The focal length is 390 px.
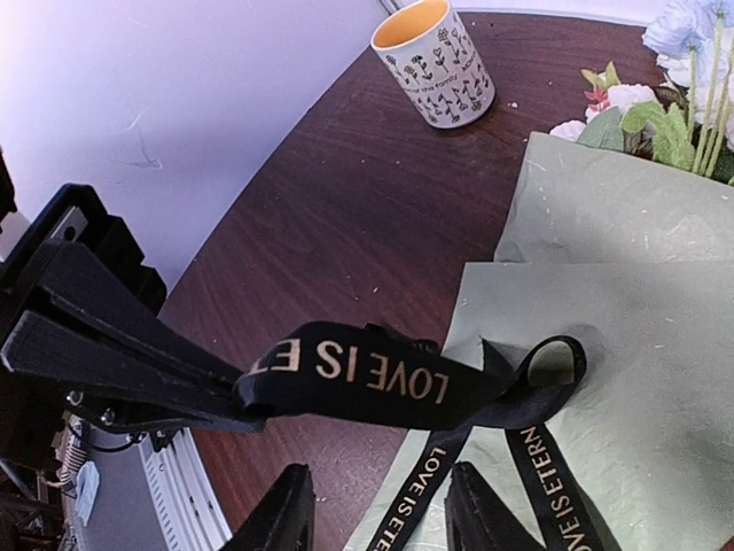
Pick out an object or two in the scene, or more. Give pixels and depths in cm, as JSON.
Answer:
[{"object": "black ribbon", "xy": [377, 373], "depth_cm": 10.4}, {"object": "white mug", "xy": [434, 59], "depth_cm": 31.3}]

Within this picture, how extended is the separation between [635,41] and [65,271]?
0.499 meters

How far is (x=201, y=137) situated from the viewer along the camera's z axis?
58.5cm

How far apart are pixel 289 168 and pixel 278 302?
226mm

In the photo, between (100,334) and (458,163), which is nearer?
(100,334)

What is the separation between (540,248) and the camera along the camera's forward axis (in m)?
0.248

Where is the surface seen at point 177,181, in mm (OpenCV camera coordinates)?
(-333, -155, 595)

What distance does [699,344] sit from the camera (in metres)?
0.144

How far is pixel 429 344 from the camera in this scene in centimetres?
30.1

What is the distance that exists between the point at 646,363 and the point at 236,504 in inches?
15.02

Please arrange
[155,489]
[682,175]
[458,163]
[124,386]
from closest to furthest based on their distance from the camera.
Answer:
[124,386] → [682,175] → [458,163] → [155,489]

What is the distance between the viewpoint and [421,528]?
0.669 feet

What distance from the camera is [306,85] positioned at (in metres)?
0.647

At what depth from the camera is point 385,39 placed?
0.347 meters

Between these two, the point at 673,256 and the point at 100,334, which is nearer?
the point at 100,334

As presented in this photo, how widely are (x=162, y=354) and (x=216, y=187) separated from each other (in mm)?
614

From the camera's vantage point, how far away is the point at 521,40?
401 mm

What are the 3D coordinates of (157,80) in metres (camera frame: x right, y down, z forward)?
(-0.340, -0.303, 0.499)
